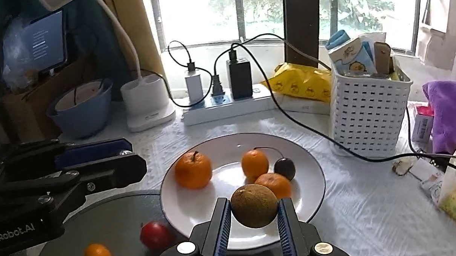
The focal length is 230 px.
Operator: Work out how far the power strip at pixel (221,106) is from the camera's viewpoint.
Robot: 15.9 in
Operator: What's the grasp width for the brown kiwi at pixel (253,202)?
Robot: 0.9 in
Operator: Need depth of the brown kiwi at pixel (253,202) from the camera.
Robot: 4.4 in
Operator: The plate at pixel (185,209) or the desk lamp at pixel (148,105), which one's closer?
Robot: the plate
